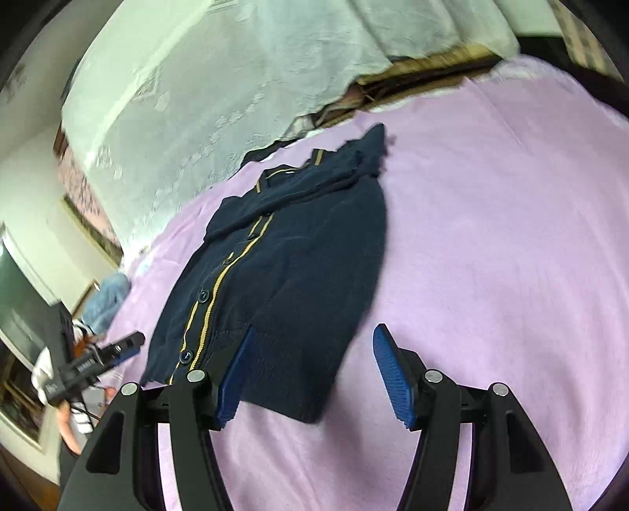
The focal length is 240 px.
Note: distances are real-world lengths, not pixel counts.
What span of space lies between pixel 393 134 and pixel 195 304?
14.81 inches

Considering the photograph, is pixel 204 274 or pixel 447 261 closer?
pixel 447 261

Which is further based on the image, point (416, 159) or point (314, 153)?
point (314, 153)

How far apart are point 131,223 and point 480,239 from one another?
1.351 metres

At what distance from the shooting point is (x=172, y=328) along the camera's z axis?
0.815 ft

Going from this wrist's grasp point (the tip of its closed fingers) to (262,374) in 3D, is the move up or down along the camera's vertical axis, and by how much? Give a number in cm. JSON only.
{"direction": "down", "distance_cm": 3.5}

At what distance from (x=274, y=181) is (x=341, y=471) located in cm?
46.3

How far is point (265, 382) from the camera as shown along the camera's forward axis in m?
0.141

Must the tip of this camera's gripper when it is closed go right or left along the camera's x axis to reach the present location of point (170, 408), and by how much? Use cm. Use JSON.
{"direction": "left", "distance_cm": 4.6}

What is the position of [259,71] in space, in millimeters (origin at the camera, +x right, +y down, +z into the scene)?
(-172, -577, 532)

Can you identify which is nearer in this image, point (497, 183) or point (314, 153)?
point (497, 183)

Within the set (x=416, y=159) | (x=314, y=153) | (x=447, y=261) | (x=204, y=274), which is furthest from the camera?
(x=314, y=153)

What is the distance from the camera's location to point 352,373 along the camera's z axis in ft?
0.420

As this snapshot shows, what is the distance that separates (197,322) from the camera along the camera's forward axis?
21.1 cm

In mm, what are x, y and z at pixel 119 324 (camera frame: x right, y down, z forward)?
(-444, 132, 396)

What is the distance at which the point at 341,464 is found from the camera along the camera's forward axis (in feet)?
0.303

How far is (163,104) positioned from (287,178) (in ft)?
2.261

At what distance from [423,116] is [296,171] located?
257mm

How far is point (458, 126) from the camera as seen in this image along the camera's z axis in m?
0.261

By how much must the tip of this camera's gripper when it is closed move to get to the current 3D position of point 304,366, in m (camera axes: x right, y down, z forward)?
(-0.009, 0.025, 0.011)

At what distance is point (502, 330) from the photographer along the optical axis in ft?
0.316

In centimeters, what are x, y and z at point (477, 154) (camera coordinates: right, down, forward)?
(18.4, -12.8, 21.1)

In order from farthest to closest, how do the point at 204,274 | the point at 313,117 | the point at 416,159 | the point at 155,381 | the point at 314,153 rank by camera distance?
the point at 313,117 > the point at 314,153 > the point at 204,274 > the point at 416,159 > the point at 155,381

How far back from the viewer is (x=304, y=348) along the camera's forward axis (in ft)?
0.488

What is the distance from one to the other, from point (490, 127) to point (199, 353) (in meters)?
0.428

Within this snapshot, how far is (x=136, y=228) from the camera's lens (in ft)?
3.141

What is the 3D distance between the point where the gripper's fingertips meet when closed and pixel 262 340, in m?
0.056
